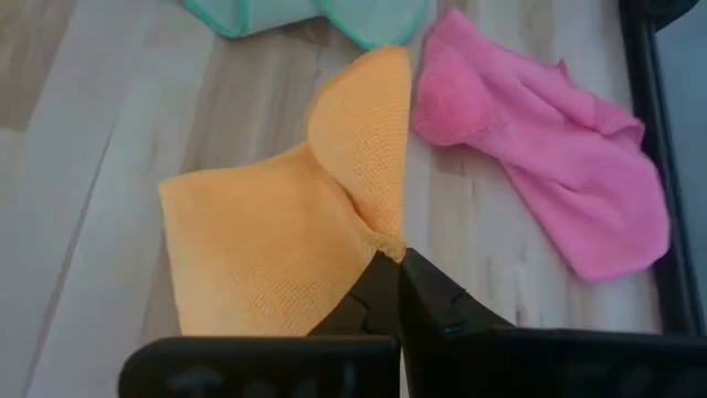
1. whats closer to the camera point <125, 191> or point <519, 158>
point <125, 191>
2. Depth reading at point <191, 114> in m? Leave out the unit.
0.240
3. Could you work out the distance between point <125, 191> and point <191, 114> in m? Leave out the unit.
0.065
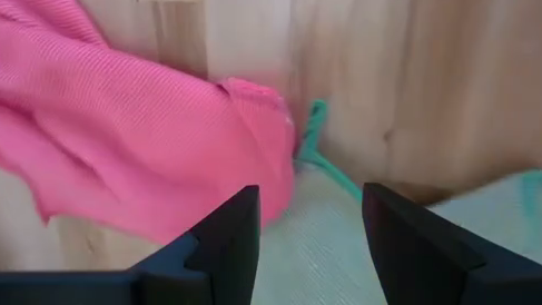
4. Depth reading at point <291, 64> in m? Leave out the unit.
0.178
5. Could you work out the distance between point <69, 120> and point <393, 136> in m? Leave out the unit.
0.177
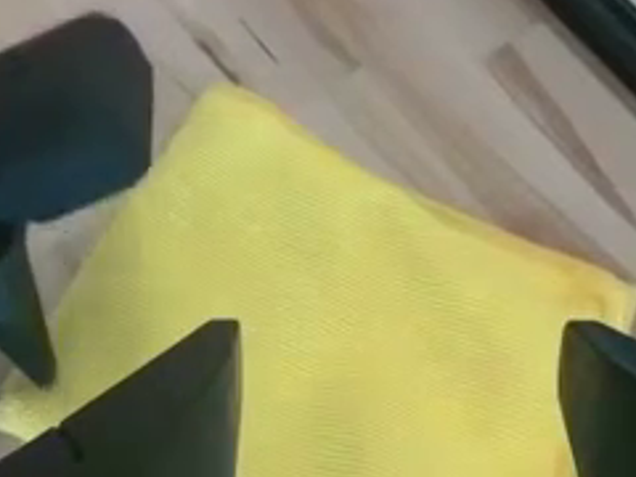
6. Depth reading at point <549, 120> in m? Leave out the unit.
0.373
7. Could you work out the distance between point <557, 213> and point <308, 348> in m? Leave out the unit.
0.123
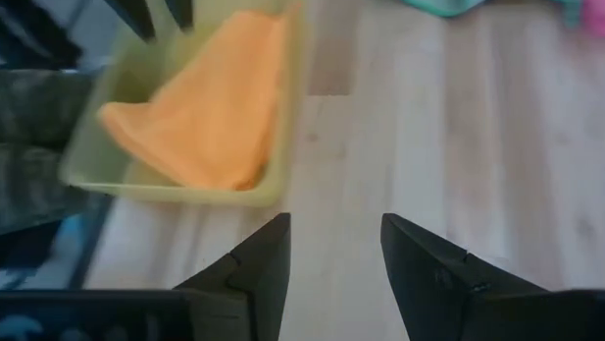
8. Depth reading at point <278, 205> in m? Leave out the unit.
0.292
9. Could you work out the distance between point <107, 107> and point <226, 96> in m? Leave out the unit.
0.108
